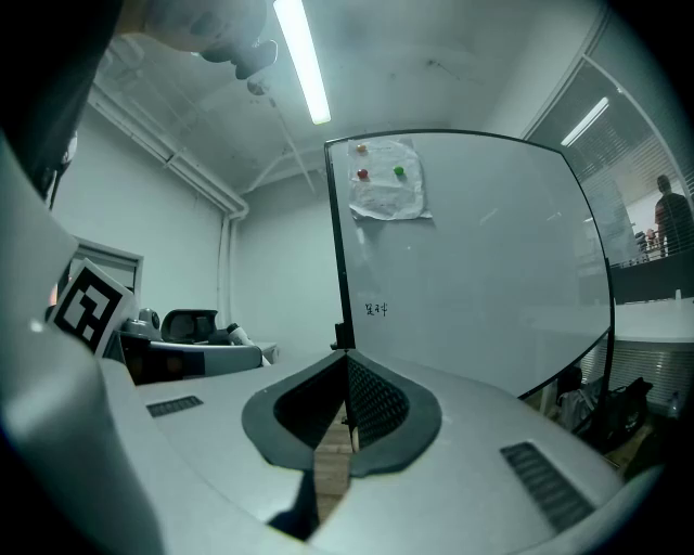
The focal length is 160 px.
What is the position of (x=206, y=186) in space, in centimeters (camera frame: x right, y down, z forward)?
(-179.5, -111.6, 154.7)

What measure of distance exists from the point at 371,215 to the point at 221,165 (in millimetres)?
2986

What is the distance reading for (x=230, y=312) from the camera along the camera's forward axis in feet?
6.693

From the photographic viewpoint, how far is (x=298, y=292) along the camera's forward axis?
83.56 inches

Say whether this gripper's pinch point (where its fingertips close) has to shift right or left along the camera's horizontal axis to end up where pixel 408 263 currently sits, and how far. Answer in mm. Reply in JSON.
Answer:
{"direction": "right", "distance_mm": 146}

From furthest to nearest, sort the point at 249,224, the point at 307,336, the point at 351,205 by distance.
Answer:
the point at 249,224
the point at 307,336
the point at 351,205

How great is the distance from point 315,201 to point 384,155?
2.181 meters

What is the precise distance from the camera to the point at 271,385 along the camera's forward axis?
63 millimetres

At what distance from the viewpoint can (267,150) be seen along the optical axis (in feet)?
6.386

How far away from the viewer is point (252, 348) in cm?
13.5

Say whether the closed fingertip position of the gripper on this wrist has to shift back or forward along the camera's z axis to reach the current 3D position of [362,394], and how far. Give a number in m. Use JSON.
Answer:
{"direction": "back", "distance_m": 0.024}

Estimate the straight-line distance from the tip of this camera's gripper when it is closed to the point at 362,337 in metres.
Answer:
0.266

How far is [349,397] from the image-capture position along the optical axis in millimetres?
94

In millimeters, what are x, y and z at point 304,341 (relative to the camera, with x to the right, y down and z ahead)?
(-570, 883, 2015)

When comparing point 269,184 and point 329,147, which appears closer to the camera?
point 329,147

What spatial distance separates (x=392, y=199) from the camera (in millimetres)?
390

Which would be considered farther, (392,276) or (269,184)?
(269,184)

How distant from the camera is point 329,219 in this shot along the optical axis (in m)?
2.294

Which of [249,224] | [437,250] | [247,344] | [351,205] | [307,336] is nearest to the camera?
[247,344]

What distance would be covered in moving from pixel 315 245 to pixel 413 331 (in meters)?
2.041

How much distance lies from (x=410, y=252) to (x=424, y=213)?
0.111 metres

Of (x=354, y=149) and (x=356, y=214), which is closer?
(x=356, y=214)

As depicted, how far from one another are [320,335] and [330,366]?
2.086m

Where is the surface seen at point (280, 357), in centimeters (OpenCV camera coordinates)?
(-91.8, 112.6, 200.0)

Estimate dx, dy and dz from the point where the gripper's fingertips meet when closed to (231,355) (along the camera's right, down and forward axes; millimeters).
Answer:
(-93, 16, 9)

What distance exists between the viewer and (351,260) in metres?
0.383

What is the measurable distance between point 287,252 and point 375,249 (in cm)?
207.6
